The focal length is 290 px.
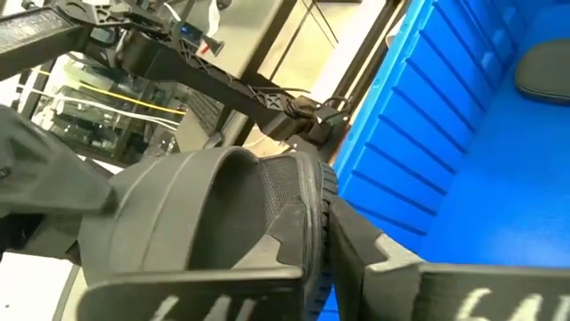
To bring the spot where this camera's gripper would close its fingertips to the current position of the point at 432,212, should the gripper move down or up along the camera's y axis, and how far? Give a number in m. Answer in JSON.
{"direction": "down", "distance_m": 0.050}

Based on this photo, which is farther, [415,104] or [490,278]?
[415,104]

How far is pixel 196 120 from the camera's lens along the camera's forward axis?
3.770 feet

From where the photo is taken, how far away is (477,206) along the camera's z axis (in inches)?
14.10

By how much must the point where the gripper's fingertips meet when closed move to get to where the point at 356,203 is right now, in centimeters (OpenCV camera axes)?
(5.9, 2.6, 19.2)

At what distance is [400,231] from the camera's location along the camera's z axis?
0.355 meters

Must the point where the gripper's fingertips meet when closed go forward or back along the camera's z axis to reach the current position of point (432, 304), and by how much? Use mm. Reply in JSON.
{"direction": "back", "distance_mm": 67}

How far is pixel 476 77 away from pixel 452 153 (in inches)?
3.85

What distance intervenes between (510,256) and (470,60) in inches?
9.01

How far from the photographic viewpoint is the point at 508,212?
33.4 centimetres

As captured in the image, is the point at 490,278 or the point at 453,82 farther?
the point at 453,82

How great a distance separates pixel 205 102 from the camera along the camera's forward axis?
1134 mm

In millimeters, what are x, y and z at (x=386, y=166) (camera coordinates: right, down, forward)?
(104, 6, 310)

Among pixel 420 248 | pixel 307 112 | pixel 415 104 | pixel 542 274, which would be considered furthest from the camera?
pixel 307 112

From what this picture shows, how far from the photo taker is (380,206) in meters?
0.322

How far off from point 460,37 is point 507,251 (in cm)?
24.5

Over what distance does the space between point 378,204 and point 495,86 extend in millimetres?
235

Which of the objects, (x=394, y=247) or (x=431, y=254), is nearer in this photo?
(x=394, y=247)

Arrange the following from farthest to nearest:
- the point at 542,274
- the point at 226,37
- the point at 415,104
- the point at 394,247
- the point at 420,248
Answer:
1. the point at 226,37
2. the point at 420,248
3. the point at 415,104
4. the point at 394,247
5. the point at 542,274

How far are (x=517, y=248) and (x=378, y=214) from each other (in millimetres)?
156

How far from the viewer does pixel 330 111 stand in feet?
1.915

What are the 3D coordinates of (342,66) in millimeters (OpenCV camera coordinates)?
(127, -231, 705)

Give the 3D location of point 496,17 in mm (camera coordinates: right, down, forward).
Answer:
(244, -170, 339)

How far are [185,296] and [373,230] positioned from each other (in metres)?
0.056

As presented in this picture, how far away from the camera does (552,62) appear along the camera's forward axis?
13.36 inches

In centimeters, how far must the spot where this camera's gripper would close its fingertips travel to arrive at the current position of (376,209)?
22.9

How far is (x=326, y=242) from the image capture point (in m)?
0.105
